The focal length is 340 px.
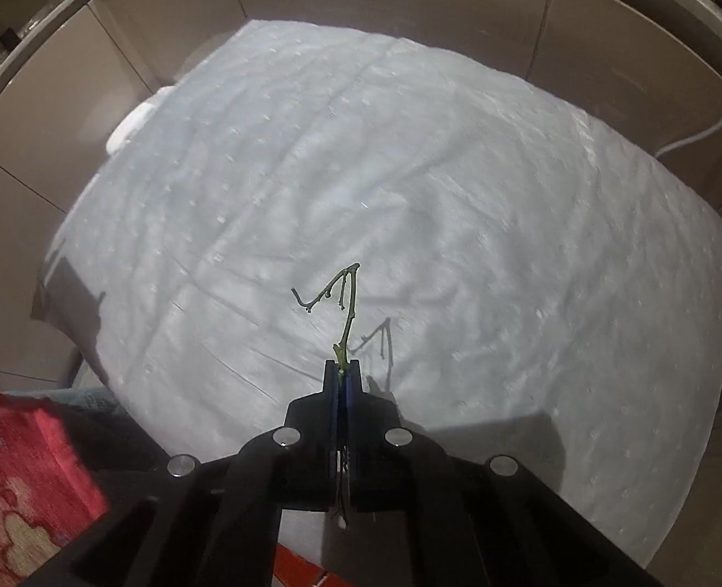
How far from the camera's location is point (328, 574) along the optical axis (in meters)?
0.144

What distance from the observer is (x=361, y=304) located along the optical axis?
185mm

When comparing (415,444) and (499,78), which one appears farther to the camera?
(499,78)

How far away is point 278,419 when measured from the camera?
172 mm

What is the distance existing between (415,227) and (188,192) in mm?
170

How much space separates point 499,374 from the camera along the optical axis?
167mm

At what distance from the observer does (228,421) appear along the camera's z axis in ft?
0.569

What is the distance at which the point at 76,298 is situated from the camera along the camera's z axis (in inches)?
8.33

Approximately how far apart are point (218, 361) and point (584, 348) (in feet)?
0.712

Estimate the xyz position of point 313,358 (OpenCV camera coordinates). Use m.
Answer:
(-0.026, 0.035, 0.180)

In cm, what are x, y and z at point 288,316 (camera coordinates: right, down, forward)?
(-4.1, 1.3, 18.8)

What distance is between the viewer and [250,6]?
1.207ft

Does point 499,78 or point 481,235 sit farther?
point 499,78

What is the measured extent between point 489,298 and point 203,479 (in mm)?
164

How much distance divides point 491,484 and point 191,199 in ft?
0.818

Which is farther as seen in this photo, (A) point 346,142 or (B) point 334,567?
(A) point 346,142

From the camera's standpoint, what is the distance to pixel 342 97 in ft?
0.767

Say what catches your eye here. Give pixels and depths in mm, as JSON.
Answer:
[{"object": "thin green stem", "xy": [352, 296], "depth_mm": 183}, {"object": "white padded sheet", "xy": [451, 173], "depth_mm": 204}]
